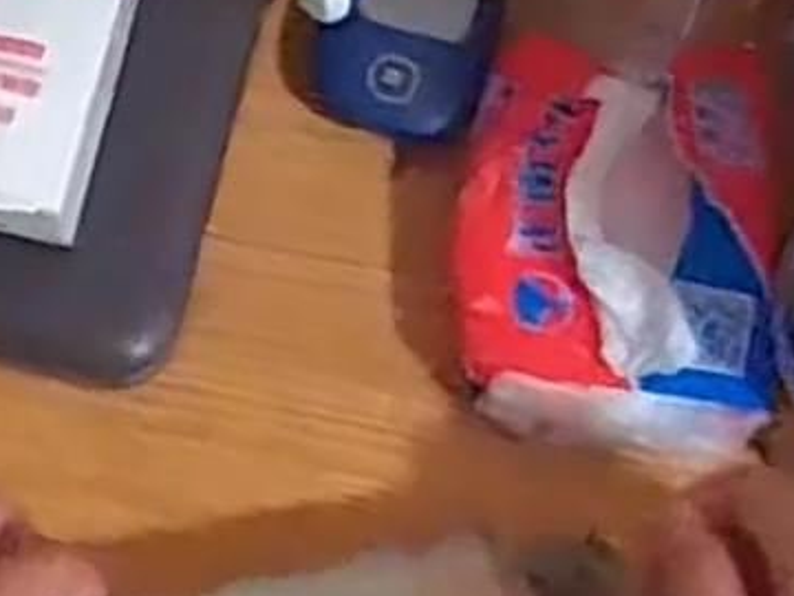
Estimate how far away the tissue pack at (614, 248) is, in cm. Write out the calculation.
Edges: (693, 48), (693, 462)
Real size ≈ 13.0 cm
Size in the image = 462 - 48 = 414 px
Focal length ≈ 1610 px
Distance from the camera = focal length * real size / size in the image = 1610 * 13.0 / 414 = 50.6 cm
